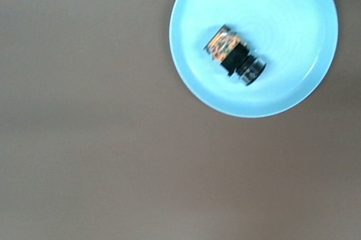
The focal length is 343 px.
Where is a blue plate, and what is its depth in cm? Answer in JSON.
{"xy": [296, 8], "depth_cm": 37.4}
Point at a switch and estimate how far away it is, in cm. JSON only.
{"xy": [234, 56], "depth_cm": 37.5}
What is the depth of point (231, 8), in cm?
37.8
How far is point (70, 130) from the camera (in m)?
0.47
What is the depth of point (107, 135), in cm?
46.5
